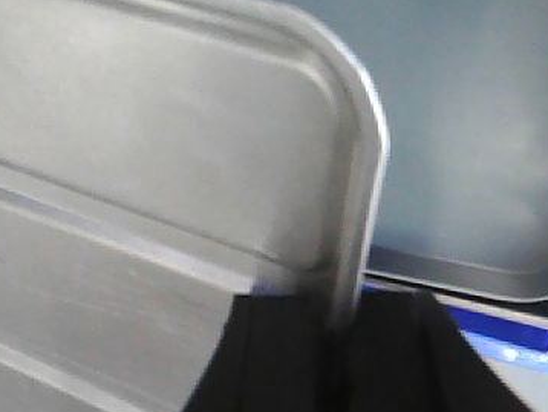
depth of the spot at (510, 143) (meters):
0.29
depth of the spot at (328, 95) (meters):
0.12
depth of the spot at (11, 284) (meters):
0.17
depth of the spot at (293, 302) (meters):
0.11
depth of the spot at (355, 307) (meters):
0.11
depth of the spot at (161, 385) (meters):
0.16
